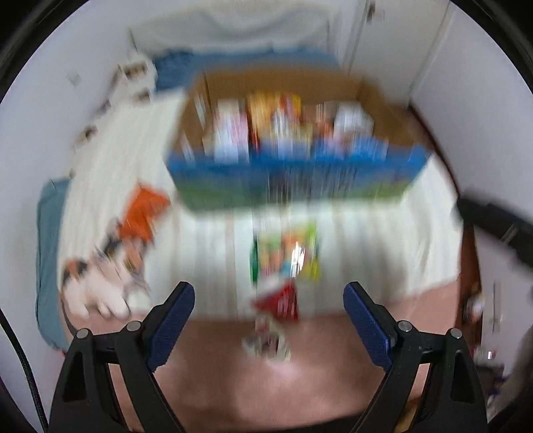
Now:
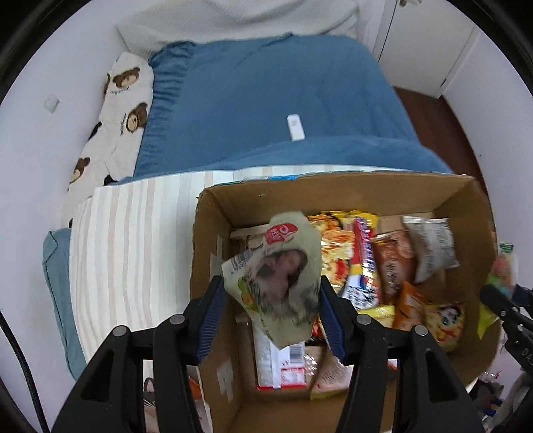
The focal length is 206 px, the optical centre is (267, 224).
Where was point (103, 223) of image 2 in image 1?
[123, 125]
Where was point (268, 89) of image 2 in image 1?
hidden
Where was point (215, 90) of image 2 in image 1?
hidden
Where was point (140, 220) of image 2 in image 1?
[151, 119]
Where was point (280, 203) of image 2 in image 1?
[238, 90]
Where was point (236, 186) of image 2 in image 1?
[216, 75]
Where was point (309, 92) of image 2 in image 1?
hidden
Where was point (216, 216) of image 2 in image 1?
[203, 96]
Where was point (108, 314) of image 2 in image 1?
[105, 178]
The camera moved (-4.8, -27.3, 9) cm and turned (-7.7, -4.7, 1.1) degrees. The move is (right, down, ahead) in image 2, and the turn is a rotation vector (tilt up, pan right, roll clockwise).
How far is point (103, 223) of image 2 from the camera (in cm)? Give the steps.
In image 1: (123, 125)
Lens distortion: too large to triangulate
Depth ≈ 25.8 cm
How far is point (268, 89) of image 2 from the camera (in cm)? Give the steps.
In image 1: hidden, so can't triangulate
Depth ≈ 71.2 cm
